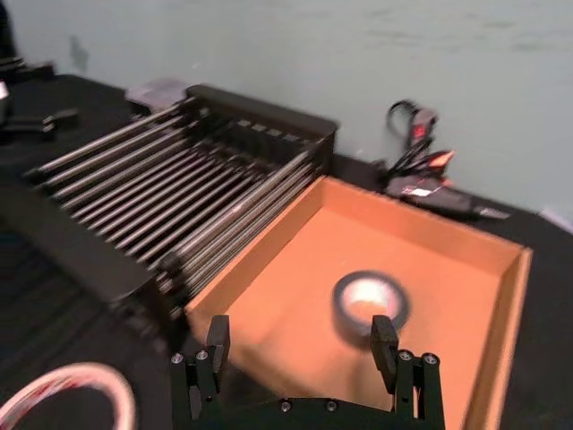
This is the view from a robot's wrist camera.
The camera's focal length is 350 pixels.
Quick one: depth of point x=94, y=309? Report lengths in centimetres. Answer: 29.9 centimetres
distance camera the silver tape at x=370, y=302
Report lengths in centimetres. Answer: 29.8 centimetres
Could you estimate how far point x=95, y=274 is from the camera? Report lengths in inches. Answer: 8.4 inches
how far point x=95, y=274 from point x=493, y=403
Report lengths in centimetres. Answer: 24.6 centimetres
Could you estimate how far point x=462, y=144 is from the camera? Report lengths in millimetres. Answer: 388 millimetres
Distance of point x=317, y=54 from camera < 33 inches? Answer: yep
